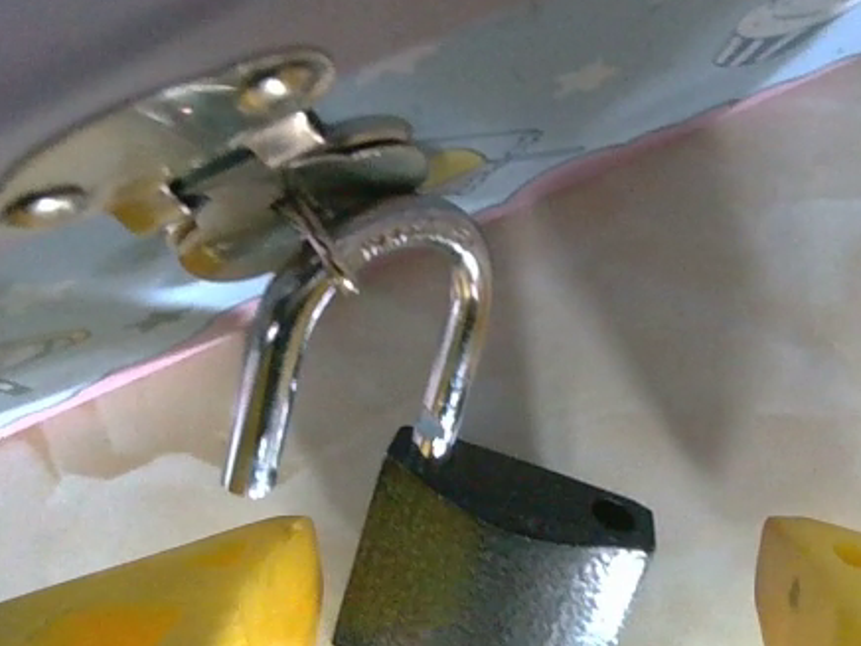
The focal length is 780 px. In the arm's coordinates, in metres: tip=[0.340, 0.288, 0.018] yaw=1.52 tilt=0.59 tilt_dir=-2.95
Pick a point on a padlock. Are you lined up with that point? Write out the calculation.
Padlock: at (496, 581)
Going straight down, the gripper lands at: (538, 556)
Offset right in the picture ≈ -0.004 m
Offset up in the picture ≈ -0.002 m
Picture right, in the arm's axes = (cos(yaw), sin(yaw)) = (cos(1.52), sin(1.52)) = (0.051, 0.999)
Picture up, in the arm's axes = (-sin(yaw), cos(yaw)) = (-0.999, 0.051)
Move = offset right * picture right + offset up * picture up = -0.004 * (0.051, 0.999) + (-0.002) * (-0.999, 0.051) = (0.002, -0.004) m
Target = tip + move = (0.340, 0.288) + (0.002, -0.004) = (0.342, 0.284) m
Distance to move = sqrt(0.002^2 + (-0.004)^2) = 0.004 m
Lined up (within 0.02 m)? 0.004 < 0.02, so yes
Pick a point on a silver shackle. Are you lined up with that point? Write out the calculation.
Silver shackle: at (469, 301)
Going straight down, the gripper lands at: (538, 556)
Offset right in the picture ≈ -0.008 m
Offset up in the picture ≈ 0.031 m
Picture right, in the arm's axes = (cos(yaw), sin(yaw)) = (cos(1.52), sin(1.52)) = (0.051, 0.999)
Picture up, in the arm's axes = (-sin(yaw), cos(yaw)) = (-0.999, 0.051)
Move = offset right * picture right + offset up * picture up = -0.008 * (0.051, 0.999) + 0.031 * (-0.999, 0.051) = (-0.031, -0.006) m
Target = tip + move = (0.340, 0.288) + (-0.031, -0.006) = (0.309, 0.282) m
Distance to move = sqrt((-0.031)^2 + (-0.006)^2) = 0.032 m
Lined up (within 0.02 m)? 0.032 >= 0.02, so no
